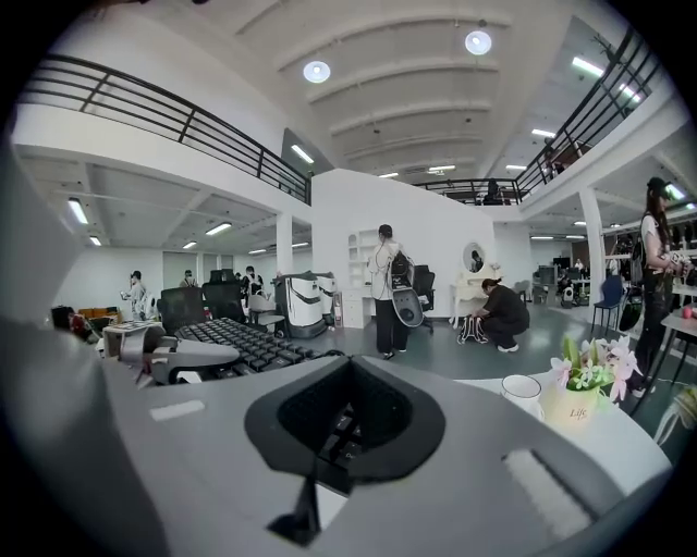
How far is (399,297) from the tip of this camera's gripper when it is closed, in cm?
188.9

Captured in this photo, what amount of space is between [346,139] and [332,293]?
5.414 m

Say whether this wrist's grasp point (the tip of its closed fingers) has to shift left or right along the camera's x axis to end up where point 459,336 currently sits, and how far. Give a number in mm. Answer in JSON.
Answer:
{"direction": "right", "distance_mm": 1595}

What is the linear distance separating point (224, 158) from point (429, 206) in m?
3.774

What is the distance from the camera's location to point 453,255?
276.3 centimetres

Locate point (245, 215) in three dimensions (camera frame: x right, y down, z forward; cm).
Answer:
(-242.7, -140.3, 330.3)

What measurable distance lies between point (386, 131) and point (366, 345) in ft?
20.764

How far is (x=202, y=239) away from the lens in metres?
4.066

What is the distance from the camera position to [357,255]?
10.797ft

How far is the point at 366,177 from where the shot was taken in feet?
10.713

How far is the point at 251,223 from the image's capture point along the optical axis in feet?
12.243

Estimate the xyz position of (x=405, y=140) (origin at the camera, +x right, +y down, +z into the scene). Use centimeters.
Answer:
(194.1, -478.3, 465.6)

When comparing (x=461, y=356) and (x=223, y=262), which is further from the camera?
(x=223, y=262)

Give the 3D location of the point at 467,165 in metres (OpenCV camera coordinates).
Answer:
(4.882, -4.617, 5.211)

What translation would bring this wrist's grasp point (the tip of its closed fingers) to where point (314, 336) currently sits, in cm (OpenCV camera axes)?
(-59.3, 94.5, 248.3)

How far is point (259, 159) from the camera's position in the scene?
250.6cm

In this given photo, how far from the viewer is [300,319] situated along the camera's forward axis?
8.191 feet

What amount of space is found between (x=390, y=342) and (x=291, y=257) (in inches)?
96.29

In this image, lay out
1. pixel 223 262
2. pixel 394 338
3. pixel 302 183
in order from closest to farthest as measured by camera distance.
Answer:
pixel 394 338 → pixel 302 183 → pixel 223 262

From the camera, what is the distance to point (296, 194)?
3.787 meters

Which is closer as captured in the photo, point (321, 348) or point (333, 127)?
point (321, 348)

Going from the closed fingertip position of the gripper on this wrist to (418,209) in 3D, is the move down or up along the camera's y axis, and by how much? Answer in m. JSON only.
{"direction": "up", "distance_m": 1.366}

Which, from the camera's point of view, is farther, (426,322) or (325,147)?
(325,147)

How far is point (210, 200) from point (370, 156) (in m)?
5.819

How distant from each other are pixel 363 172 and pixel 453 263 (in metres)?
5.965

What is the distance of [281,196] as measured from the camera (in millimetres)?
2896

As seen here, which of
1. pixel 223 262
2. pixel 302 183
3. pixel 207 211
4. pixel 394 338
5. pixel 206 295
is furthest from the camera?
pixel 223 262
